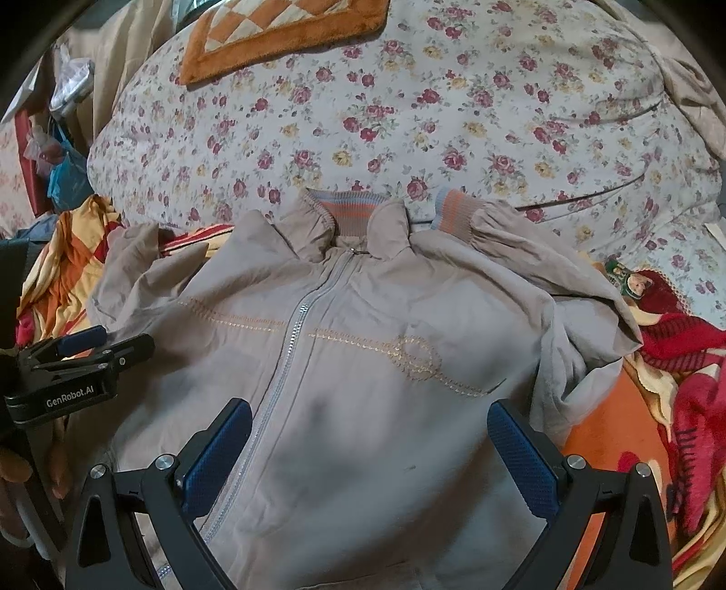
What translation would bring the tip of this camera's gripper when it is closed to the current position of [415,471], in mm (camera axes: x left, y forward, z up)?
(-23, -10, -36)

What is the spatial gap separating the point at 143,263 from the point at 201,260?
5.91 inches

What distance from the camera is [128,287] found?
0.976 feet

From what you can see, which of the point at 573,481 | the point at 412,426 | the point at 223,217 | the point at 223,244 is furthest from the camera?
the point at 223,217

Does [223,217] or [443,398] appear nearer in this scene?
[443,398]

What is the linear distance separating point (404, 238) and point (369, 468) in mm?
215

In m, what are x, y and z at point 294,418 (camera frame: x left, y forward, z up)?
(0.043, 0.160, -0.059)

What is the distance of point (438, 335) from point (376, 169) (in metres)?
0.231

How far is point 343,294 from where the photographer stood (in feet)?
0.774

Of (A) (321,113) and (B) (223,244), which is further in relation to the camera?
(A) (321,113)

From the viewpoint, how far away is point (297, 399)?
0.169 m

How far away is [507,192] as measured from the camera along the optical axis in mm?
283

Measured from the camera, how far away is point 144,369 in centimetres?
16.6

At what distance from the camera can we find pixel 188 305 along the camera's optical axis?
0.632 feet

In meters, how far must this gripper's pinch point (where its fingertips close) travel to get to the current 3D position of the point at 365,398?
0.040

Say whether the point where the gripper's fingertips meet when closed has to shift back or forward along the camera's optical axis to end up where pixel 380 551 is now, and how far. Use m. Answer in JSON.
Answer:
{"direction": "back", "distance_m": 0.037}

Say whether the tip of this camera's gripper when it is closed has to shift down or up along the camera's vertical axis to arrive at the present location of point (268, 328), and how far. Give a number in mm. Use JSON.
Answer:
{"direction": "up", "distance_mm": 30}

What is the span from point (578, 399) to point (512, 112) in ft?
1.191

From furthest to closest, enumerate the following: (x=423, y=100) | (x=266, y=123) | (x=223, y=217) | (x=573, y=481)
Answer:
1. (x=223, y=217)
2. (x=266, y=123)
3. (x=423, y=100)
4. (x=573, y=481)

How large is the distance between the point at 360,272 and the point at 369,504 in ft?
0.692

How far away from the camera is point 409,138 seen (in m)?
0.294

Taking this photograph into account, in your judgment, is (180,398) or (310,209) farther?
(310,209)

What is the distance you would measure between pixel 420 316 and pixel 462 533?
6.18 inches

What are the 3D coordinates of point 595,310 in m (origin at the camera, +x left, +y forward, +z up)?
(-0.189, 0.173, 0.008)

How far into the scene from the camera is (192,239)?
0.390m

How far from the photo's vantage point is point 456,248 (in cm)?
23.9

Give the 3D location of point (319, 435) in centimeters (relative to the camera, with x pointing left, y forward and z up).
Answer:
(2.6, 15.1, -6.6)
